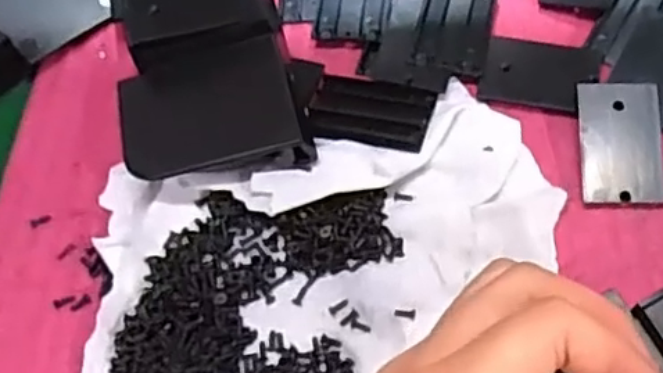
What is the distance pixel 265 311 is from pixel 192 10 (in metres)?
0.14

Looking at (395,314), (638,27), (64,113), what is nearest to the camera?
(395,314)

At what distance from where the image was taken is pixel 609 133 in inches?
12.93

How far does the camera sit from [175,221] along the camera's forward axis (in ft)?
1.15

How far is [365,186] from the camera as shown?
0.33 metres

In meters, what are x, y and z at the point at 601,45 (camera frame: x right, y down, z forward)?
(0.127, -0.067, 0.354)

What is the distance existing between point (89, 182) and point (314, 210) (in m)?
0.10

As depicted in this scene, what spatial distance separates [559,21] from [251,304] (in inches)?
7.62

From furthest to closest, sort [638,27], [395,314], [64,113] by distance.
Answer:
1. [64,113]
2. [638,27]
3. [395,314]

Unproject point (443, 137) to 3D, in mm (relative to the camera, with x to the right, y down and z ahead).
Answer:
(49, -21, 346)

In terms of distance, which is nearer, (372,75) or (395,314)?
(395,314)

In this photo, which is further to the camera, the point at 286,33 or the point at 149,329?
the point at 286,33

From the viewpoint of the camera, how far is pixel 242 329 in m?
0.33

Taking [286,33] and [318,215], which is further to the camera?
[286,33]

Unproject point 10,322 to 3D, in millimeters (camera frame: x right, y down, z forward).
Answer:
(-122, 51, 346)

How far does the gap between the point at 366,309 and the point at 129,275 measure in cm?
9.5

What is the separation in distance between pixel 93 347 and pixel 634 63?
25.6 centimetres

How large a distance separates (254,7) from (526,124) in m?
0.14

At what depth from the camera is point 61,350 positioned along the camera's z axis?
13.35 inches

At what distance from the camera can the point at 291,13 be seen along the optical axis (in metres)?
0.40

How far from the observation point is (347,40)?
14.89 inches

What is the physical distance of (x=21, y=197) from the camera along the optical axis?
0.37 meters

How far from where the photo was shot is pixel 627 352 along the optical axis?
207 mm
